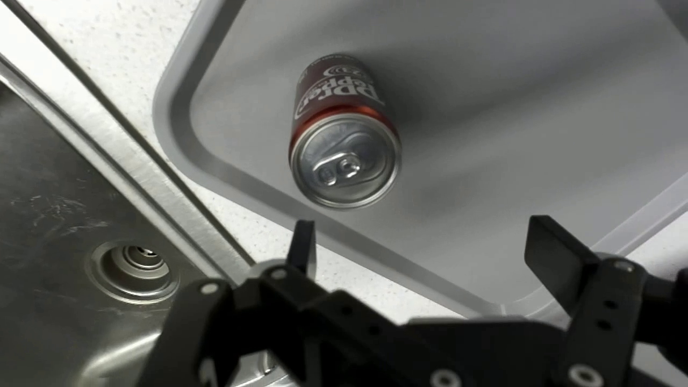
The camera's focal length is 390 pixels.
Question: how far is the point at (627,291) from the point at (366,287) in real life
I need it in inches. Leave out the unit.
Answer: 12.0

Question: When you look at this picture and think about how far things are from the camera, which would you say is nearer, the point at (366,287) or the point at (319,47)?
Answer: point at (319,47)

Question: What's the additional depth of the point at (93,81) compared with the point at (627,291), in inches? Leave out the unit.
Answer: 6.5

